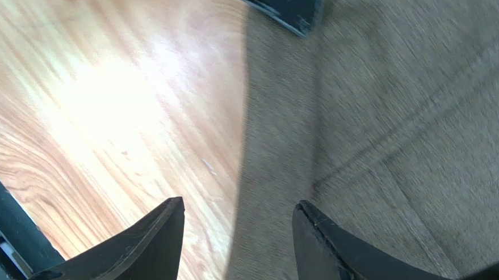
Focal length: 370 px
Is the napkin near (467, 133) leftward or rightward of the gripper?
right

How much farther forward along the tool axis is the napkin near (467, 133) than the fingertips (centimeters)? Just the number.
6.4

